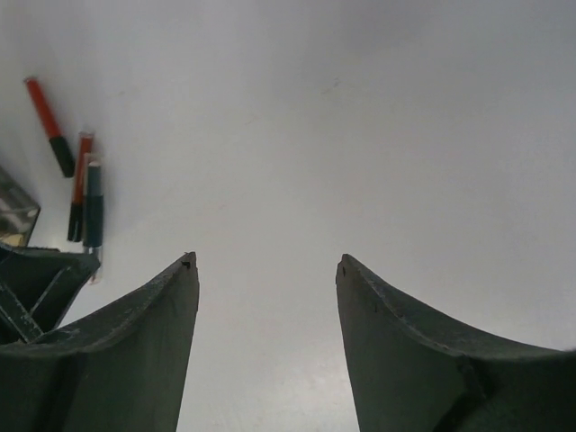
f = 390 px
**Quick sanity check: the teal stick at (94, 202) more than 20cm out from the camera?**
yes

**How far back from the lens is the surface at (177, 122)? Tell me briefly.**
Seen from the camera, the surface at (177, 122) lies at a depth of 30.3cm.

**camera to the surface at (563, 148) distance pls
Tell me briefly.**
The camera is separated from the surface at (563, 148) by 20.8cm.

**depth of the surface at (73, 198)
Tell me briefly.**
Looking through the camera, the surface at (73, 198) is about 34.8cm away.

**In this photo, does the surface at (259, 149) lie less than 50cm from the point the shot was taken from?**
yes

